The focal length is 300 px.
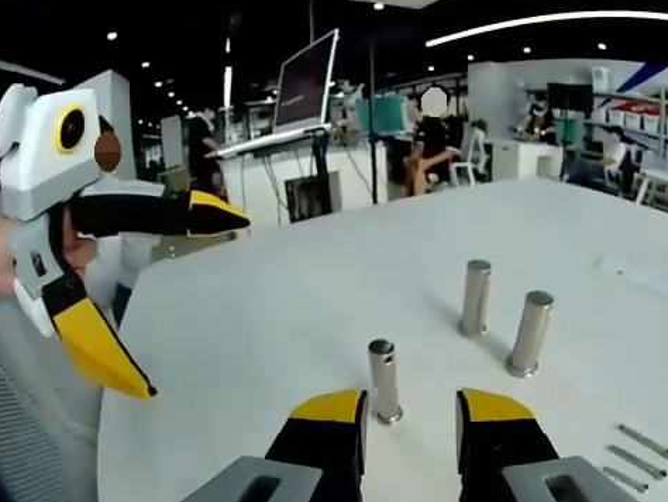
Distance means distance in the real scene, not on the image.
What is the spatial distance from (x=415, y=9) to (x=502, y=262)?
13.614ft

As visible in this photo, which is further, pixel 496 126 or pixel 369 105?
pixel 496 126

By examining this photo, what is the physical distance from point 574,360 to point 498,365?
0.221 ft

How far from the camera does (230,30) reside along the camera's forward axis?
3.003 meters

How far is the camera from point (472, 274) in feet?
0.665

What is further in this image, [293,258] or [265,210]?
[265,210]

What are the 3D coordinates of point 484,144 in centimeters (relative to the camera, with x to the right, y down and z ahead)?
(175.6, -131.8, 310.5)

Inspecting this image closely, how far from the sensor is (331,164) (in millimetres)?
2012

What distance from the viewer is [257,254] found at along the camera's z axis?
17.57 inches

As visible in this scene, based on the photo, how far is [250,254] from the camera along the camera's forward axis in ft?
1.476

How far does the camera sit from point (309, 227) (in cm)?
53.4

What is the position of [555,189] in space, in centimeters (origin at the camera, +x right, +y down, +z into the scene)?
(62.7, -18.6, 67.1)

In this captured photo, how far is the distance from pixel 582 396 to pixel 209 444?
0.259m

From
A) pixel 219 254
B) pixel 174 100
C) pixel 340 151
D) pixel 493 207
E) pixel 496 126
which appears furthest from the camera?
pixel 496 126

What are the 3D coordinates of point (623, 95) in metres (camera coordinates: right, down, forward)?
(4.249, -2.556, 2.430)

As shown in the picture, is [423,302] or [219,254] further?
[219,254]

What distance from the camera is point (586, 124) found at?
321.0 centimetres

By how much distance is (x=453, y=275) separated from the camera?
31.8 centimetres

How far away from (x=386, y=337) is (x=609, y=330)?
21.3 cm

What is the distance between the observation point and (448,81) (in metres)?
4.738

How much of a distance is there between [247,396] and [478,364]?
0.175 m

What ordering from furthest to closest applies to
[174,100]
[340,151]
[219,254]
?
[174,100] → [340,151] → [219,254]

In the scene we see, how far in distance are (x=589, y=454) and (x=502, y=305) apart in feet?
0.572
